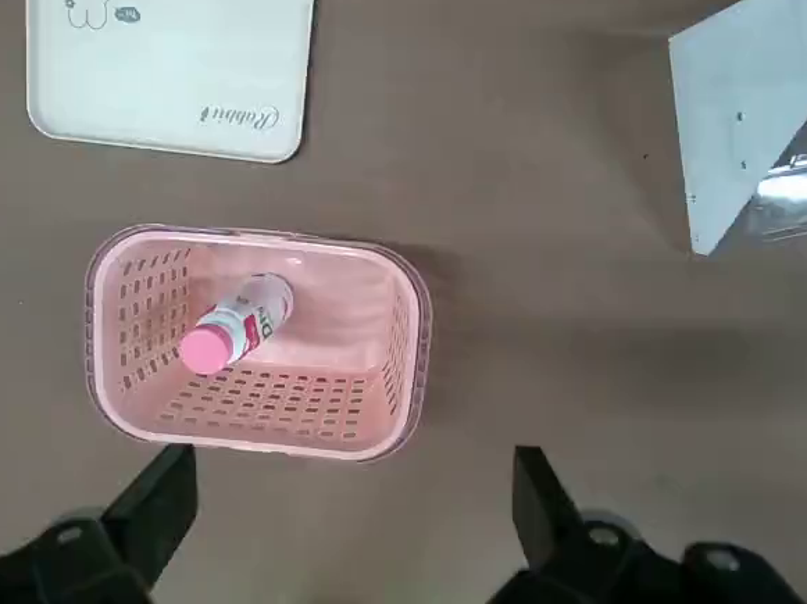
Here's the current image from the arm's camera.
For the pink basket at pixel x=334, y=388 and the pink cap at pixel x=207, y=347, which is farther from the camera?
the pink basket
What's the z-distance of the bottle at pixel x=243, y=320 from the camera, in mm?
475 mm
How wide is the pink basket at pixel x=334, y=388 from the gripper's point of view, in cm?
20.0 cm
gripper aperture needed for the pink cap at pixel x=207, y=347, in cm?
4.2 cm
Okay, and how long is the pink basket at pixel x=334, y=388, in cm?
29.7 cm
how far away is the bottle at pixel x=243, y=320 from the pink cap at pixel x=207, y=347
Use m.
0.050 m
